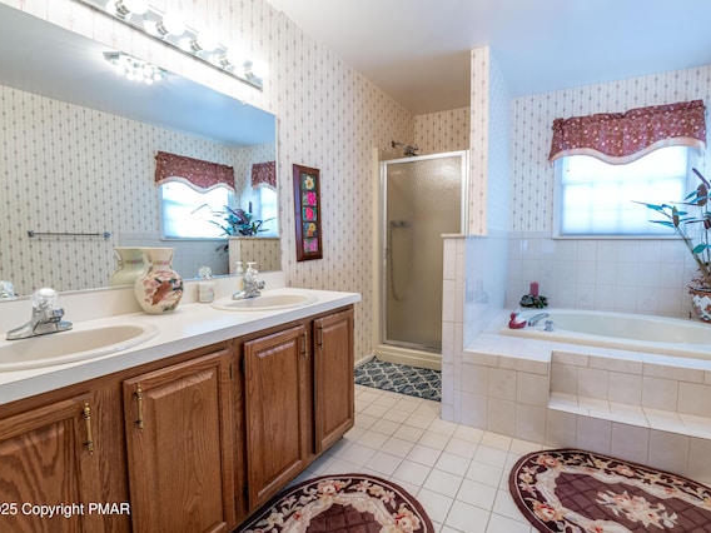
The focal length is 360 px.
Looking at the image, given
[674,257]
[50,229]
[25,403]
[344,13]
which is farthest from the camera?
[674,257]

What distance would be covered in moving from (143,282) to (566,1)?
266 centimetres

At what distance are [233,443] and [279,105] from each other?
1901 millimetres

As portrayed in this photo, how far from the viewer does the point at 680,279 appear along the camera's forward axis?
2.87m

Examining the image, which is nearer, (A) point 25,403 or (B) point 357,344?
(A) point 25,403

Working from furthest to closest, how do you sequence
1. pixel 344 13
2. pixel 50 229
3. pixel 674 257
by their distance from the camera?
pixel 674 257, pixel 344 13, pixel 50 229

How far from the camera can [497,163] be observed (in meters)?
2.90

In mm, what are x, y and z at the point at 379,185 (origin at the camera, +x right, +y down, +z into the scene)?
(235, -752, 3336)

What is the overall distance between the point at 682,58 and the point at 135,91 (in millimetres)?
3668

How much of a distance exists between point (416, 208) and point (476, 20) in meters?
1.45

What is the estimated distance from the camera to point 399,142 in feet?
12.2

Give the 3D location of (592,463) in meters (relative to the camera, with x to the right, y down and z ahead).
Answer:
(1.21, 1.01, 1.77)

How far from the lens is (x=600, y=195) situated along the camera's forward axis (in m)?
3.16

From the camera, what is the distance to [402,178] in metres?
3.26

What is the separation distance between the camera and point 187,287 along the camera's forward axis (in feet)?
5.83

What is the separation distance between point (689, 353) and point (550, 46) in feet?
7.25

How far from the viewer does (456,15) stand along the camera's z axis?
85.9 inches

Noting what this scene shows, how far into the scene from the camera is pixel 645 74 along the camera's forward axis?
2.88m

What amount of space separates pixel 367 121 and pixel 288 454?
268cm

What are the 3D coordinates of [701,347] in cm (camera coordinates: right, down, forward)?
(206, 48, 203)

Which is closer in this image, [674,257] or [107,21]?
[107,21]

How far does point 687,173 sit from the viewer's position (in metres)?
2.82

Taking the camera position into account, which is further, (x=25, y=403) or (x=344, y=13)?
(x=344, y=13)
